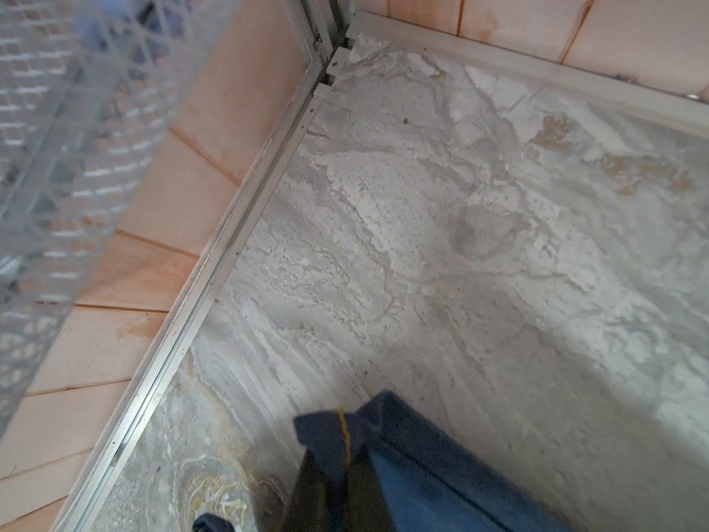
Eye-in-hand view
The estimated depth of the spot at column 505, row 390 from the camera is 16 cm.
In the depth comparison of the spot at column 112, row 356 and the spot at column 582, row 262, the closer one is the spot at column 582, row 262.
The straight-line distance between the spot at column 154, row 426 and the spot at column 505, row 390 is 22 cm.
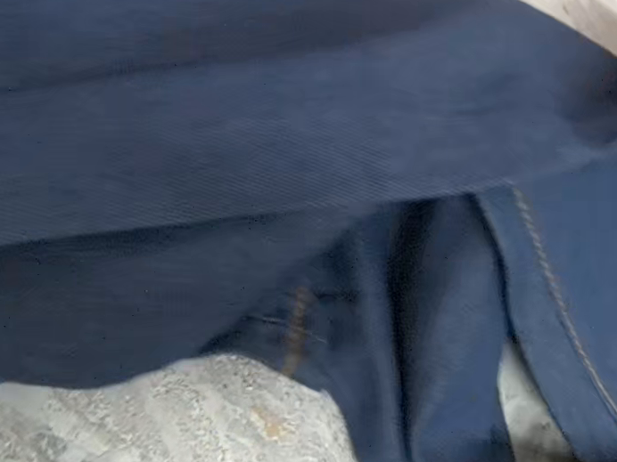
The estimated depth of the spot at column 510, row 110 from the camera is 21 cm.
In the depth comparison of the spot at column 310, row 101 and the spot at column 511, row 77, the closer one is the spot at column 310, row 101.
The straight-line distance between the spot at column 234, row 452 and the spot at column 117, row 166 is 10 cm.
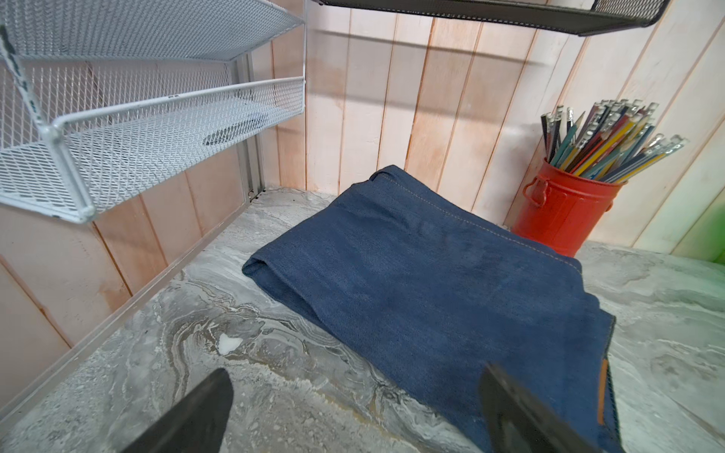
The estimated depth of the spot at column 331, row 103 from the camera is 43 cm.
In the depth comparison of the spot at column 509, row 123 and the spot at column 441, row 253, the closer one is the spot at column 441, row 253.
The straight-line distance between the spot at column 441, row 253 and the spot at column 169, row 349 is 30 cm.
